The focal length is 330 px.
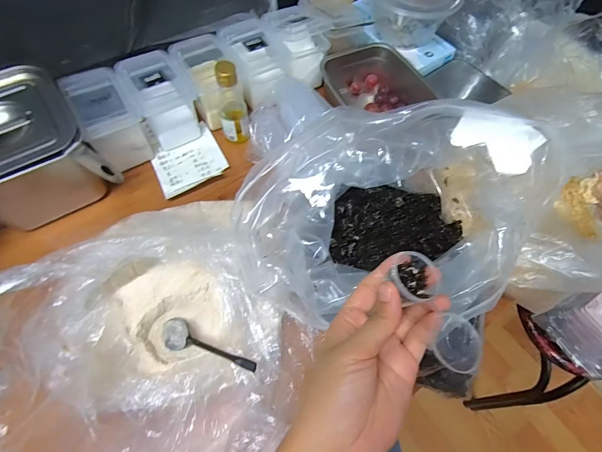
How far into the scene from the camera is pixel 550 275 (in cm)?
37.6

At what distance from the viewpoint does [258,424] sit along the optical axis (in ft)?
1.056

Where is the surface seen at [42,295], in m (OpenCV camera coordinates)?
(-0.254, 0.068, 0.327)

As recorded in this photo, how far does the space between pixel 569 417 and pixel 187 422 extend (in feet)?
4.703

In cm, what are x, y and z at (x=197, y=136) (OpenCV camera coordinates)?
(-17.3, -14.8, 54.9)

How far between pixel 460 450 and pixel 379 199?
3.596 ft

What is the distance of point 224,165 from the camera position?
523mm

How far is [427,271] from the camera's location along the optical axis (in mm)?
252

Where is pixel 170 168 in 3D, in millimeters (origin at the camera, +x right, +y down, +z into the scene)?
(-205, -90, 517)

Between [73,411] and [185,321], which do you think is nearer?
[73,411]

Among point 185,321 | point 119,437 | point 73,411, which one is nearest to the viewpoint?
point 73,411

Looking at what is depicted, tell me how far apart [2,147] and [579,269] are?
674mm

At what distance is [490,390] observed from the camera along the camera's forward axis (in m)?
1.115

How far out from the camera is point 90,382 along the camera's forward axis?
1.038 ft

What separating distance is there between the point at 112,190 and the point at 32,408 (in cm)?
32.0

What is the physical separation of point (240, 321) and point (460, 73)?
2.029 feet

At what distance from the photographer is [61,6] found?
624 millimetres

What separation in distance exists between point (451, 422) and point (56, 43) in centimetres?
147.4

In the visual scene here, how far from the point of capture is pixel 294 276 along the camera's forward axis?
1.106ft

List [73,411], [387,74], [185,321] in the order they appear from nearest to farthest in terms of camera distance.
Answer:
[73,411]
[185,321]
[387,74]

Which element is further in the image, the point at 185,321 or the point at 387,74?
the point at 387,74

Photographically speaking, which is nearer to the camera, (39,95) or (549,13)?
(39,95)

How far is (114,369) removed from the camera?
346 mm
